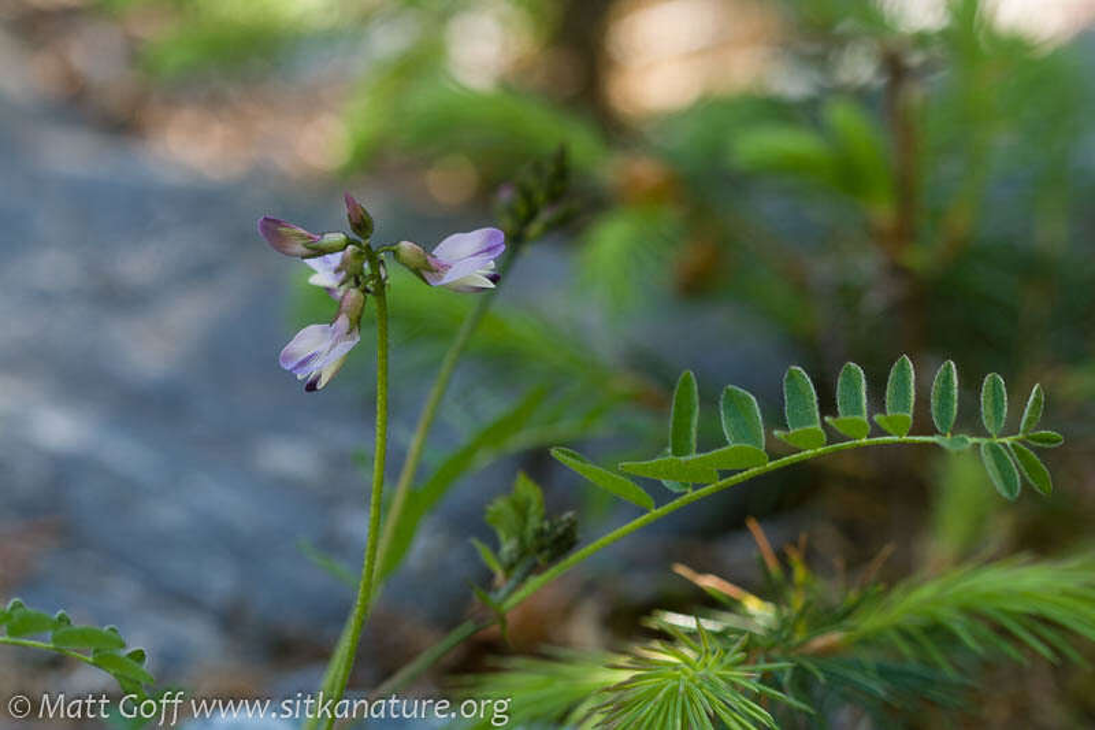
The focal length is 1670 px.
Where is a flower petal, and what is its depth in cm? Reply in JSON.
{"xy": [471, 245], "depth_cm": 16.1}
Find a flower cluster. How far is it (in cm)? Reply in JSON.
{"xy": [363, 280], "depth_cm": 16.0}
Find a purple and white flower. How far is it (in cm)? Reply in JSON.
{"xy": [456, 260], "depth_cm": 16.2}
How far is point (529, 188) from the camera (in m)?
0.20
